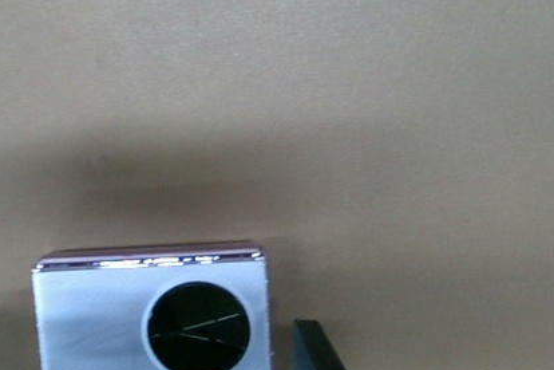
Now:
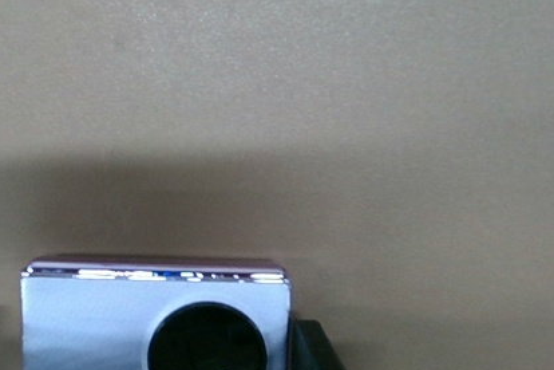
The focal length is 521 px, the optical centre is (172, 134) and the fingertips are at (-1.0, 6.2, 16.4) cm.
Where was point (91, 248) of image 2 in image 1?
[92, 242]
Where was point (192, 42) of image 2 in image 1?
[164, 54]
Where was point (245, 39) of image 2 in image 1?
[211, 48]
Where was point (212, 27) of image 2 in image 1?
[180, 39]
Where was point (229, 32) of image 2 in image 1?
[196, 43]
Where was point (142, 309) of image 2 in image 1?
[139, 292]
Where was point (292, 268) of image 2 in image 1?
[271, 246]
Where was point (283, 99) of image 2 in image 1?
[251, 98]
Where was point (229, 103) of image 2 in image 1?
[202, 106]
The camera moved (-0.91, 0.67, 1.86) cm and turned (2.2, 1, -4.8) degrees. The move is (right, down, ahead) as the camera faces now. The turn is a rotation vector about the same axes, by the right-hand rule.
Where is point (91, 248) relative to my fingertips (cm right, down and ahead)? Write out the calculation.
Match in image 1: (92, 242)
Lens distortion: small
With the camera's turn undone = (92, 242) rotated by (-2.2, -1, 4.8) degrees = (72, 256)
Shift in x = 72 - 91 = -19 px
Pixels from centre = 72 - 172 = -100 px
Depth = (focal length · move right - pixels from centre · move ahead) / shift = (521 · (-0.91) - (-100) · 1.86) / (-19) = (-474.11 - (-186)) / (-19) = -288.11 / (-19) = 15.2 cm
Right of the camera = (x - centre x) · depth / focal length = (91 - 172) · 15.2 / 521 = -2.4 cm
Down from the camera = (y - centre y) · depth / focal length = (248 - 134) · 15.2 / 521 = 3.3 cm
From the fingertips = (right, down, depth) - fingertips = (-2.4, 3.3, 15.2) - (-1.0, 6.2, 16.4) = (-1.4, -2.9, -1.2) cm
If I closed now, would that point be between the fingertips? no
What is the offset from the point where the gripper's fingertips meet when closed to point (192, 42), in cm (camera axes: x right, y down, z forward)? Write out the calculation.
Match in image 1: (164, 54)
Lens distortion: small
With the camera's turn undone = (164, 54) rotated by (-2.2, -1, 4.8) degrees = (161, 74)
Shift in y = 74 - 42 = 32 px
Pixels from centre = 74 - 134 = -60 px
Depth = (focal length · move down - pixels from centre · move ahead) / shift = (521 · 0.67 - (-60) · 1.86) / 32 = (349.07 - (-111.6)) / 32 = 460.67 / 32 = 14.4 cm
Right of the camera = (x - centre x) · depth / focal length = (192 - 172) · 14.4 / 521 = 0.6 cm
Down from the camera = (y - centre y) · depth / focal length = (42 - 134) · 14.4 / 521 = -2.5 cm
From the fingertips = (right, down, depth) - fingertips = (0.6, -2.5, 14.4) - (-1.0, 6.2, 16.4) = (1.6, -8.7, -2.0) cm
If I closed now, would that point be between the fingertips? no
